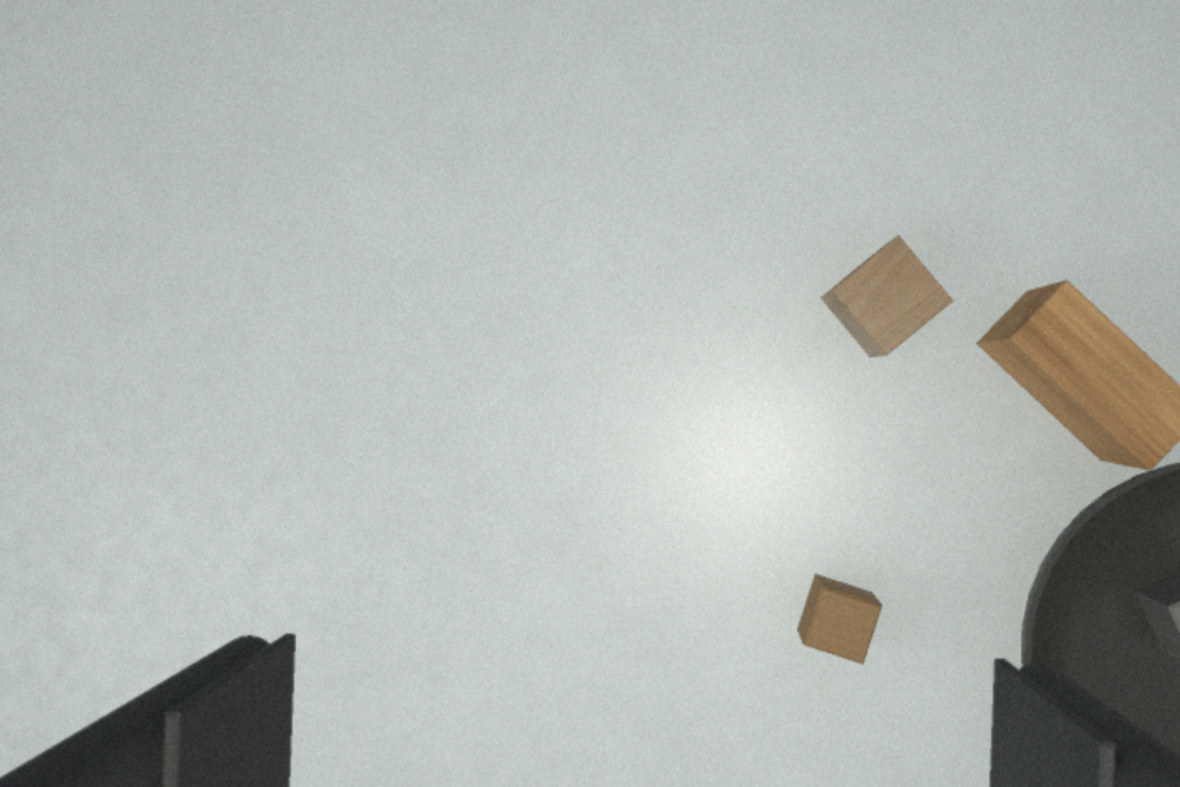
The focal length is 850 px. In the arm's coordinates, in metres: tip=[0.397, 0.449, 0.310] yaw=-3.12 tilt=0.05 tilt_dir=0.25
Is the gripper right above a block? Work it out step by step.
Block: pixel (839, 619)
Spot straight below the gripper: (685, 474)
Error right in the image ≈ 0.078 m
Error up in the image ≈ -0.063 m
Image right, in the arm's axes = (cos(yaw), sin(yaw)) = (cos(-3.12), sin(-3.12)) = (-1.000, -0.022)
Image up, in the arm's axes = (-sin(yaw), cos(yaw)) = (0.022, -1.000)
Move = error right × image right + error up × image up = 0.078 × (-1.000, -0.022) + (-0.063) × (0.022, -1.000) = (-0.079, 0.061) m
Goal = tip + move = (0.397, 0.449) + (-0.079, 0.061) = (0.318, 0.510) m
Distance to move = √((-0.079)² + 0.061²) = 0.100 m
Lined up (within 0.02 m)? 0.100 ≥ 0.02, so no
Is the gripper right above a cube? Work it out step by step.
Cube: pixel (886, 298)
Spot straight below the gripper: (685, 474)
Error right in the image ≈ 0.090 m
Error up in the image ≈ 0.091 m
Image right, in the arm's axes = (cos(yaw), sin(yaw)) = (cos(-3.12), sin(-3.12)) = (-1.000, -0.022)
Image up, in the arm's axes = (-sin(yaw), cos(yaw)) = (0.022, -1.000)
Move = error right × image right + error up × image up = 0.090 × (-1.000, -0.022) + 0.091 × (0.022, -1.000) = (-0.088, -0.093) m
Goal = tip + move = (0.397, 0.449) + (-0.088, -0.093) = (0.309, 0.356) m
Distance to move = √((-0.088)² + (-0.093)²) = 0.128 m
Lined up (within 0.02 m)? 0.128 ≥ 0.02, so no
